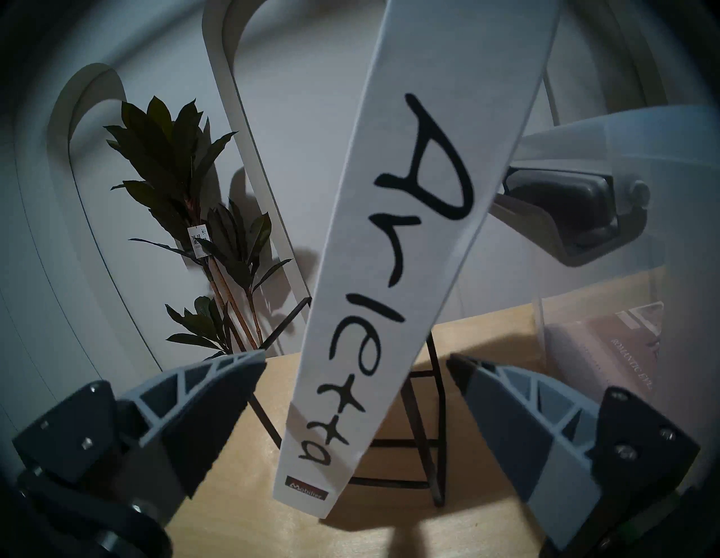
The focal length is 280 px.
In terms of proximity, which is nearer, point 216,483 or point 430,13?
point 430,13

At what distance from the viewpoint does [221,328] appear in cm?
117.0

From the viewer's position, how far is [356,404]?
0.355ft

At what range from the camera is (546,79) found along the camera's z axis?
1064 millimetres

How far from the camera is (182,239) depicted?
1.073 meters

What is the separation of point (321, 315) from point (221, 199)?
1.283 m

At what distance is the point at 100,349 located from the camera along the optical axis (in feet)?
5.191

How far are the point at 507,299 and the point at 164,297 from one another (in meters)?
1.945

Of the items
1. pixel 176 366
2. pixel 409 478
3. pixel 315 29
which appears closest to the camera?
pixel 409 478

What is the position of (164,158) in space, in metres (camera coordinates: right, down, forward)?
(-0.693, -0.431, 0.891)

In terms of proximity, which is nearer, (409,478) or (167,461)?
(167,461)

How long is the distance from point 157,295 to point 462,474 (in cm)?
190.4

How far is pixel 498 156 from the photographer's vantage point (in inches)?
2.27

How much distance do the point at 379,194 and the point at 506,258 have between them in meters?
1.348

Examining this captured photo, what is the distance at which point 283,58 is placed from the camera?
1142 millimetres

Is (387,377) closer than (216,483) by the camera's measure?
Yes

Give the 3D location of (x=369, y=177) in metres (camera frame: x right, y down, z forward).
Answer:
(0.004, -0.027, 0.073)

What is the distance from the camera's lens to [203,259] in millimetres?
1115

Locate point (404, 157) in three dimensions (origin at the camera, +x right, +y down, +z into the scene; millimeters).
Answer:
(13, -31, 69)

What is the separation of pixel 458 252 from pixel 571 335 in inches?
10.80

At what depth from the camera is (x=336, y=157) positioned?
127.7 cm

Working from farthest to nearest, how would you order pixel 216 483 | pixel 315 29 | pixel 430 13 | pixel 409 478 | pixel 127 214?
pixel 127 214 > pixel 315 29 > pixel 216 483 > pixel 409 478 > pixel 430 13

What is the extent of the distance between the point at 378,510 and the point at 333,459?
11.6 centimetres
